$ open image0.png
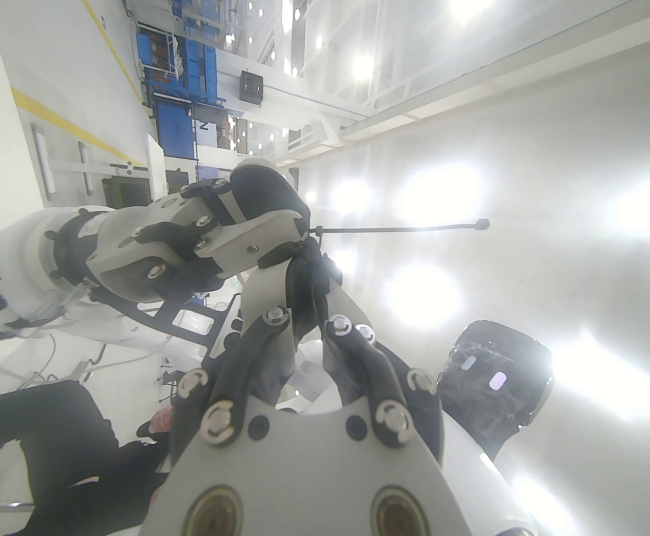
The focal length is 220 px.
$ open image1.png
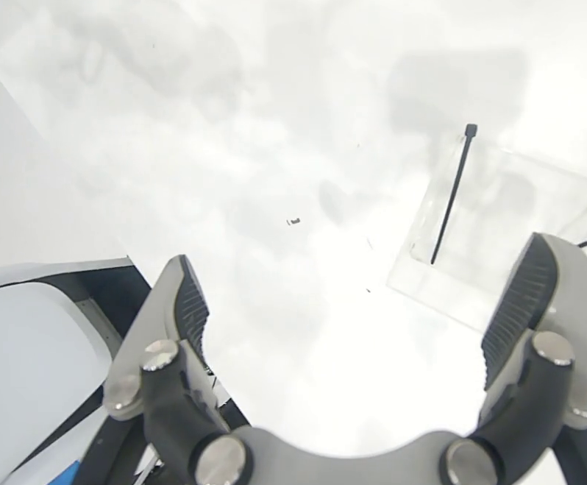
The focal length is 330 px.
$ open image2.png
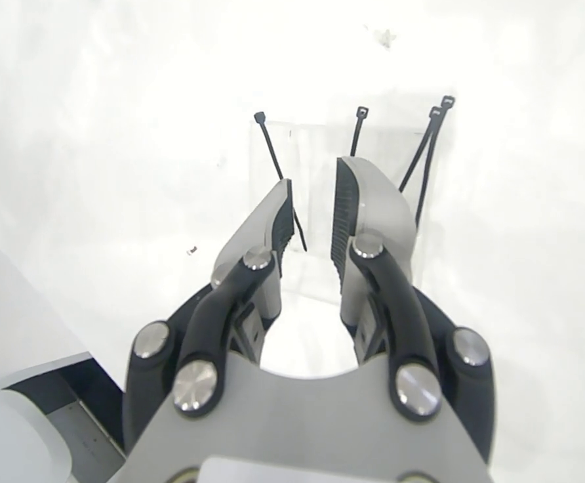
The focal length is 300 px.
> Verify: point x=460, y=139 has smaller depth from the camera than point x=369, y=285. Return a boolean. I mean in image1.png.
True
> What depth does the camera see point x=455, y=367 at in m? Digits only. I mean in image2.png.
0.07
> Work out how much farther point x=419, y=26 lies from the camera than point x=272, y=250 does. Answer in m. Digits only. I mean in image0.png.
2.58
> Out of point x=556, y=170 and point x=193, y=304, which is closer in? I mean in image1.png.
point x=193, y=304
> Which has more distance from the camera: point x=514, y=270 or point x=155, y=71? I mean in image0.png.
point x=155, y=71
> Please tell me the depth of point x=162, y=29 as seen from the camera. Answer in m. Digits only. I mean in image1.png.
0.25
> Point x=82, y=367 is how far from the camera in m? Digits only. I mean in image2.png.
0.68
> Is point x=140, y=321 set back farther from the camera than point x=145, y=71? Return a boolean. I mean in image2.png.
True
